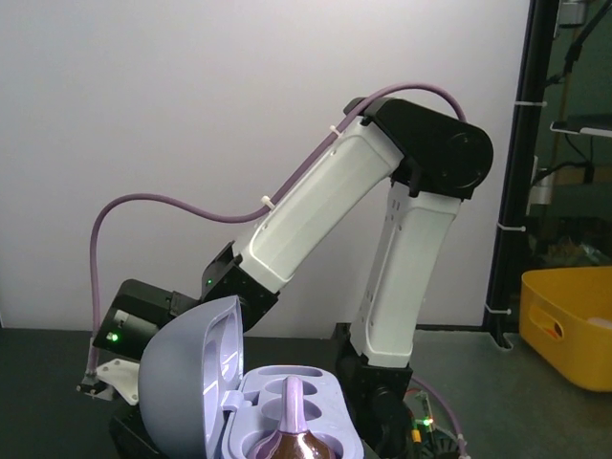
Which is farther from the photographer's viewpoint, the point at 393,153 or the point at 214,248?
the point at 214,248

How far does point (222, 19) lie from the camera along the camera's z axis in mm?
673

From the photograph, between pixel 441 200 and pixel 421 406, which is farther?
pixel 421 406

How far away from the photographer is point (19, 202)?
777 mm

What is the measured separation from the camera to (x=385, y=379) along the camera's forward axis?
1.506 feet

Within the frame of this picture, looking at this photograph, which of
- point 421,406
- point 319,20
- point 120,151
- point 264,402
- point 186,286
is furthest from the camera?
point 186,286

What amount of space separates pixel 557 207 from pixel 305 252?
55.5cm

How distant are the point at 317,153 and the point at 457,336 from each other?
1.730ft

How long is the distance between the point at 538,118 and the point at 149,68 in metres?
0.639

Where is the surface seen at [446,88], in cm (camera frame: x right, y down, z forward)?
(22.9, -23.2, 69.2)

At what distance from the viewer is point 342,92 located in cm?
70.2

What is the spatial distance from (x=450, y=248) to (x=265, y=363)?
389 millimetres

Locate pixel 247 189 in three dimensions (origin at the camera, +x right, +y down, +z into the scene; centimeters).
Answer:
(-10.8, -7.2, 75.7)

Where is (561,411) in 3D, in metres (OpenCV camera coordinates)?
(0.358, 0.256, 0.591)

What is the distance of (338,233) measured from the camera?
776 mm

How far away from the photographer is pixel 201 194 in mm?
763

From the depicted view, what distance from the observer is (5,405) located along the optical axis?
0.588 m

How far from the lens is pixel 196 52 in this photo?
690 mm

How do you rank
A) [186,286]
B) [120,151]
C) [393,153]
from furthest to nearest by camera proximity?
[186,286]
[120,151]
[393,153]

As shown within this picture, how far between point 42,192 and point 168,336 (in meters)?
0.823

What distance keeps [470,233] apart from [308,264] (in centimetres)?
30.0

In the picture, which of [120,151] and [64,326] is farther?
[64,326]

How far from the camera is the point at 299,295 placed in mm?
816
